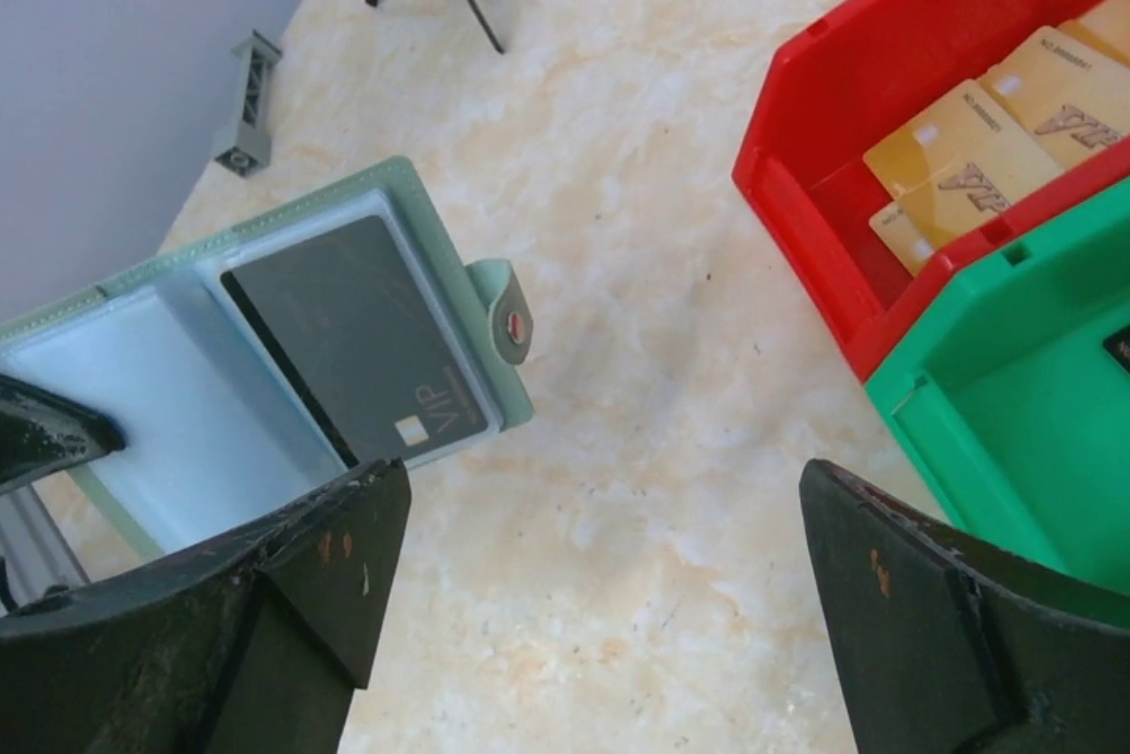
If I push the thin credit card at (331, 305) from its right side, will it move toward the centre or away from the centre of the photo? away from the centre
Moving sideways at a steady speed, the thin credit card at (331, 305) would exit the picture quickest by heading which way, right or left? left
